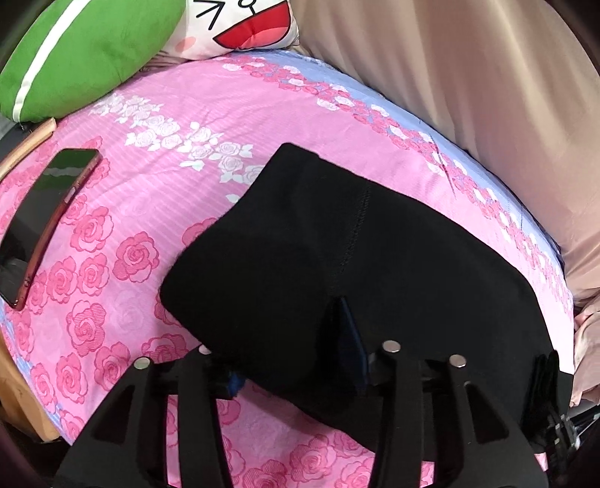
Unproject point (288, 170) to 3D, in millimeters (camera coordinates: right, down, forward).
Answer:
(-9, -62, 184)

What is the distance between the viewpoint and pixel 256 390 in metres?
0.109

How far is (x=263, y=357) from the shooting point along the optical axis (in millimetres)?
99

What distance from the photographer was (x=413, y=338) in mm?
143

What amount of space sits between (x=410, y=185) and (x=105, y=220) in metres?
0.312

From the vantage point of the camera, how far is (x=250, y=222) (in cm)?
15.1

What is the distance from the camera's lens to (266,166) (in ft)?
0.620

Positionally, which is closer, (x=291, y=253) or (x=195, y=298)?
(x=195, y=298)

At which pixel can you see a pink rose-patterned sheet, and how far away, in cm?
(157, 112), 20.3 cm

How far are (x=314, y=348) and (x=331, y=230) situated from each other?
0.274 ft

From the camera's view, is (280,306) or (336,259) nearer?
(280,306)

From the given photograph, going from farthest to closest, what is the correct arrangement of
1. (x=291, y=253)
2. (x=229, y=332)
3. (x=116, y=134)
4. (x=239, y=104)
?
(x=239, y=104) → (x=116, y=134) → (x=291, y=253) → (x=229, y=332)

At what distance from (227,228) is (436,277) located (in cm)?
16.6

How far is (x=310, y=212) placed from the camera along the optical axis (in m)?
0.164

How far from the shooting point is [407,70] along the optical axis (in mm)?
330

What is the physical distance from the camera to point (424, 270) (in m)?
0.166

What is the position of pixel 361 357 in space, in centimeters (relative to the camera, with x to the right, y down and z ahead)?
(2.2, 3.9, 7.3)

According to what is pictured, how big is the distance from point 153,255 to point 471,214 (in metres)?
0.389

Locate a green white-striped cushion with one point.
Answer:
(86, 52)
